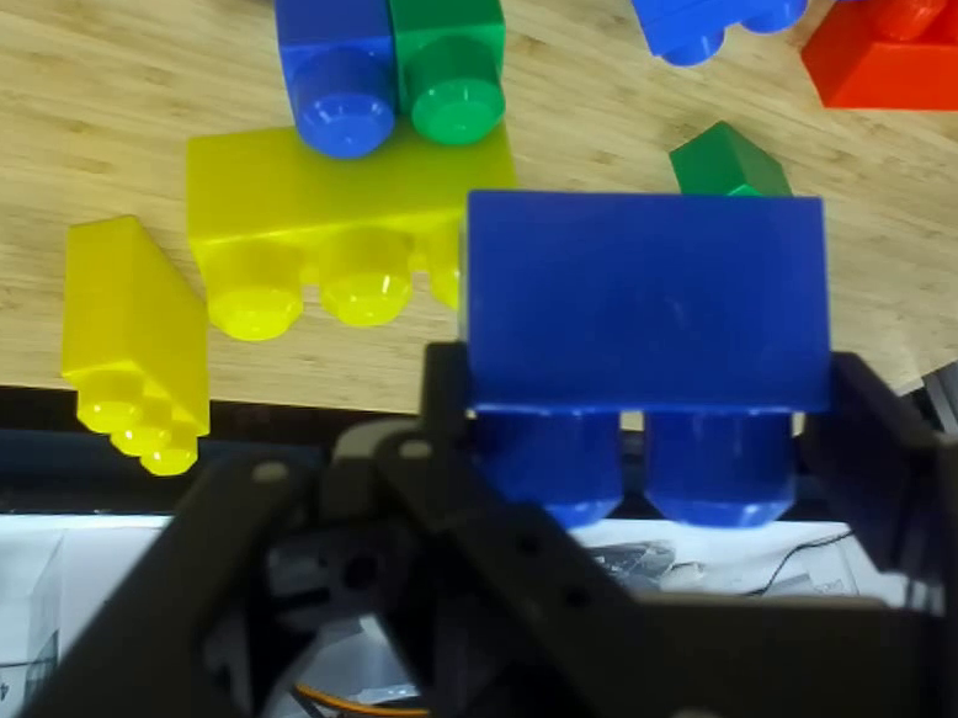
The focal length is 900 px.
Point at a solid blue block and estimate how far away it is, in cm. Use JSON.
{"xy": [642, 296], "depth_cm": 15.5}
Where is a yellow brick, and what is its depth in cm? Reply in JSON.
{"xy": [303, 218], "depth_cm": 25.5}
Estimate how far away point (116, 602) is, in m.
0.09
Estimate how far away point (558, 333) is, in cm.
15.2
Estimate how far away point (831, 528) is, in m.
1.06
